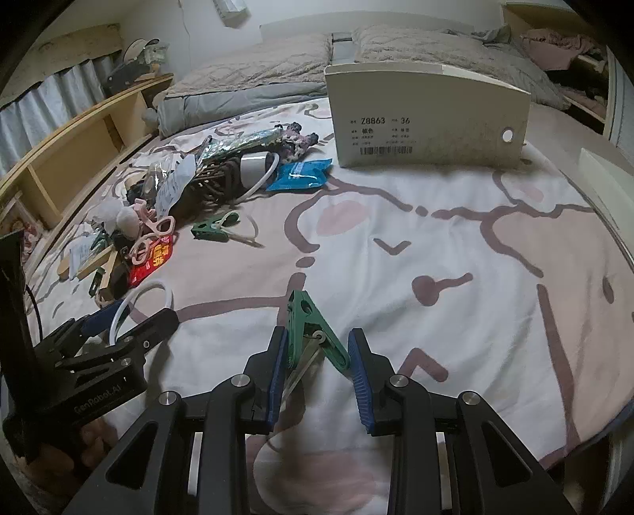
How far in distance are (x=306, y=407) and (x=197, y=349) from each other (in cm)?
8.1

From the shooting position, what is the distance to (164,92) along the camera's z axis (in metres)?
0.664

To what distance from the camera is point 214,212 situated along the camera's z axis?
0.256 meters

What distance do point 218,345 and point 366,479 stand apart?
114mm

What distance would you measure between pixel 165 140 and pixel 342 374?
1050mm

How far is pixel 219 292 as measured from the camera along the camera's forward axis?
0.170 meters

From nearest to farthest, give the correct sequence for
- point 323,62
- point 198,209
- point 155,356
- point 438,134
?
point 155,356 < point 438,134 < point 198,209 < point 323,62

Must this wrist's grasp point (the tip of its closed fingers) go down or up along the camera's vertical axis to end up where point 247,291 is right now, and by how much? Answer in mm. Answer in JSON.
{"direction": "up", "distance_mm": 23}

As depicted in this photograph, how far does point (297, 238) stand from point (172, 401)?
15.3cm

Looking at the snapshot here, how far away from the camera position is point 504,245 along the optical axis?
147mm

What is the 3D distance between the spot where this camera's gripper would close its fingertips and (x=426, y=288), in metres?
0.070

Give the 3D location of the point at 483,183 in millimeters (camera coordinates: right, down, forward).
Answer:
(176, -95, 207)

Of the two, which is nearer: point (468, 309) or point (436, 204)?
point (468, 309)

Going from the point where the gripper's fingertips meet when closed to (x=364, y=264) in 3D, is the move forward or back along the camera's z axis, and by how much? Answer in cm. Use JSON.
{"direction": "forward", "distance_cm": 3.3}

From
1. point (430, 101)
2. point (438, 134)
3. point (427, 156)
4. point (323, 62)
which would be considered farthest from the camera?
point (323, 62)

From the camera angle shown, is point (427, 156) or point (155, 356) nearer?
point (155, 356)

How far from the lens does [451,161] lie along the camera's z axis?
24.6 centimetres

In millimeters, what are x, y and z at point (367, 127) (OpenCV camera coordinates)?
(52, -158, 229)

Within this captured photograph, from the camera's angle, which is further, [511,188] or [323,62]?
[323,62]

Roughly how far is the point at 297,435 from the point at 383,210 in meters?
0.178

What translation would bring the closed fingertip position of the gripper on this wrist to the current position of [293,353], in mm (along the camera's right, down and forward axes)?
(-14, 3, -14)

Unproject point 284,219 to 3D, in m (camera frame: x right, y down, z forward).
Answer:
(-0.031, -0.047, 0.214)

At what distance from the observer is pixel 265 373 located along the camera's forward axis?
3.38 inches

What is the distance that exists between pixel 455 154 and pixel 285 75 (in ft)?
2.577

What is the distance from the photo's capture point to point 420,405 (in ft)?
0.217

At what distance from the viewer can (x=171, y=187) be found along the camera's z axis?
0.239m

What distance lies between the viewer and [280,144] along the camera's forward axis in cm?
28.0
